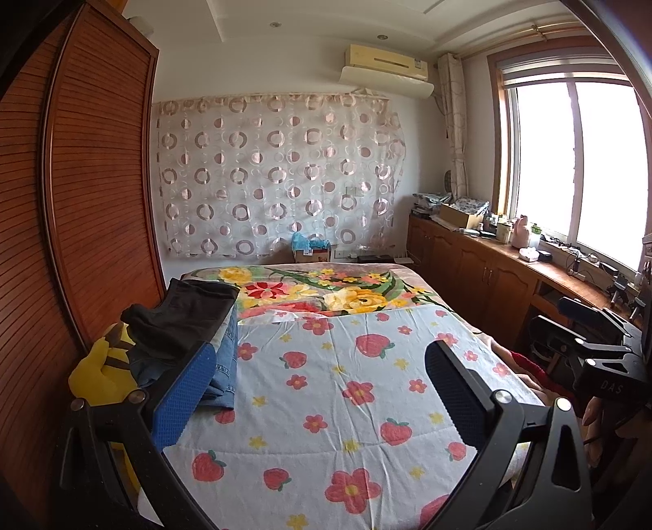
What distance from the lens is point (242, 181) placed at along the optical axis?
6.201 ft

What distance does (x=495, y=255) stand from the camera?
4.231 feet

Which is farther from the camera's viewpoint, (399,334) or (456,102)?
(456,102)

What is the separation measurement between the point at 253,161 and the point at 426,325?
1841 millimetres

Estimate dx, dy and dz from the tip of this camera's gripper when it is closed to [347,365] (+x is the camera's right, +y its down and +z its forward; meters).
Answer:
(0.050, 0.130, 0.308)

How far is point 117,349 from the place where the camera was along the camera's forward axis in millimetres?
468

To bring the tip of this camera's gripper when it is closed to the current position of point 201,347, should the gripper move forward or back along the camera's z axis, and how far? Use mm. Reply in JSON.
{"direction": "back", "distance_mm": 33}

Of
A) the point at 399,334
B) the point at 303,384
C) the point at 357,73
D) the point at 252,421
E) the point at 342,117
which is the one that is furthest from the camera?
the point at 342,117

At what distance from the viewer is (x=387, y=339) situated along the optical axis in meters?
0.506

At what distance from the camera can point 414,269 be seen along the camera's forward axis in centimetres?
223.4

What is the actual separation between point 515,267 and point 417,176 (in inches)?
52.45

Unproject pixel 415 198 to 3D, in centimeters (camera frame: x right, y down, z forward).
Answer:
(88.4, -71.5, 215.3)

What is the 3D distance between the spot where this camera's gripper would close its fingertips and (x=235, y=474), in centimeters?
26.3

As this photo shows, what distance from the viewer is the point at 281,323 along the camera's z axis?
55.3 centimetres

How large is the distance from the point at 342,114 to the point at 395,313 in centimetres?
188.1

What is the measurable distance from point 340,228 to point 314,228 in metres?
0.231

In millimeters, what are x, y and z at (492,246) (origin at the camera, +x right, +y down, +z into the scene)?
(1113, -184, 1342)

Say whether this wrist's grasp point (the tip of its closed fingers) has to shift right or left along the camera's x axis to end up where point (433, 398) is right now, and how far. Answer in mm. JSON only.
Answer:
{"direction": "right", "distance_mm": 189}

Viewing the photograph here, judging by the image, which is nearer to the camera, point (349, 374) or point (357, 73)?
point (349, 374)

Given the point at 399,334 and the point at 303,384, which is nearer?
the point at 303,384

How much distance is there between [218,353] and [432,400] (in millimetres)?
351

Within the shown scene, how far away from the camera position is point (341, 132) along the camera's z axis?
186.4 cm

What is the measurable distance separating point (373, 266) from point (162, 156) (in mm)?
1926

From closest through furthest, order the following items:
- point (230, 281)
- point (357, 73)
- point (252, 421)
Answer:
point (252, 421) → point (230, 281) → point (357, 73)

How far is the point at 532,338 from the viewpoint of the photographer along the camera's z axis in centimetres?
116.0

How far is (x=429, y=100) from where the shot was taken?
182.7cm

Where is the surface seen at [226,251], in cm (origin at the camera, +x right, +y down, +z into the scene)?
(-80.6, -20.9, 208.4)
